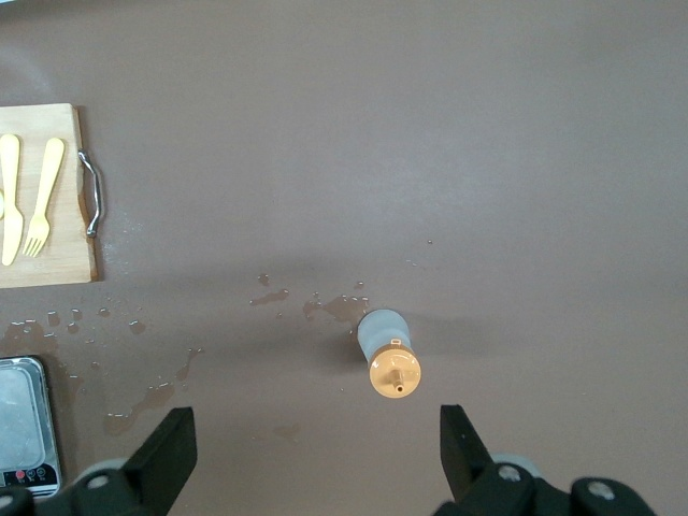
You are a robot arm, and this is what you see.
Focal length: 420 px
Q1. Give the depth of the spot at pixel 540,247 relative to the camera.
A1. 57.6 centimeters.

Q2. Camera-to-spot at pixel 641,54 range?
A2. 55.2 centimeters.

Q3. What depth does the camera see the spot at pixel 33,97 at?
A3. 55.9 centimeters.

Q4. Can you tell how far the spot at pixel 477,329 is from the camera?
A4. 58.7 centimeters.

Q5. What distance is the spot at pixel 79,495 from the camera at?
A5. 9.9 centimeters.

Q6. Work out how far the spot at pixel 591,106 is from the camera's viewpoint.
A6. 55.8 centimeters.

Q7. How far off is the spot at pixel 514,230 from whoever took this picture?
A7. 57.4 centimeters.

